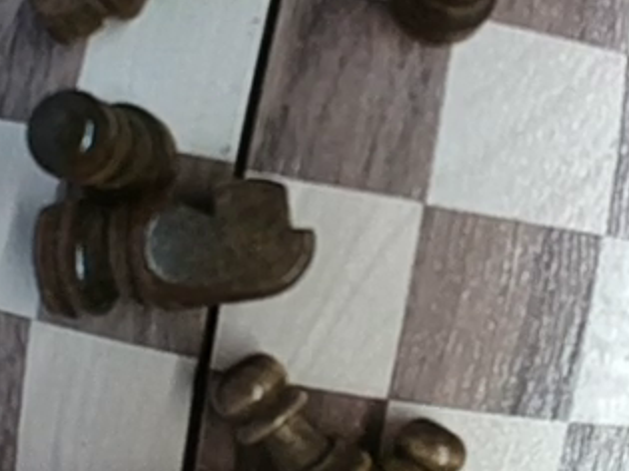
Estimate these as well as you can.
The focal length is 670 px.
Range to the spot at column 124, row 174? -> ~3.5 inches
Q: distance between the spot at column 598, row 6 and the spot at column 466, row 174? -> ~1.5 inches
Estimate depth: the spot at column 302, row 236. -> ~3.5 inches
